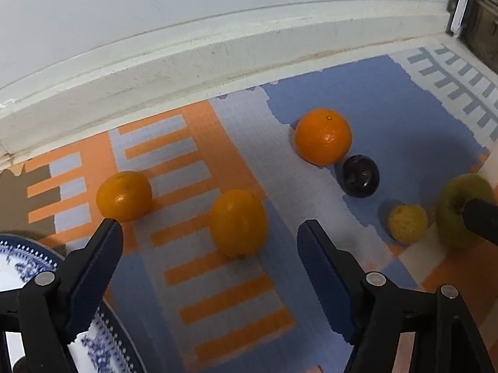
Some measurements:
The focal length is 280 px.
Input: If you scanned the image starting at its left edge, which would you reach last, the smaller orange at (124, 196) or the dark plum?
Output: the dark plum
Input: If the smaller orange at (124, 196) were turned to face toward the oval orange at (238, 222), which way would it face in the image, left or right?
Output: right
Input: Between the claim that the oval orange at (238, 222) is further left than the small yellow fruit at (407, 222) and the claim that the small yellow fruit at (407, 222) is further left than the oval orange at (238, 222), which is mistaken, the second claim or the first claim?
Output: the second claim
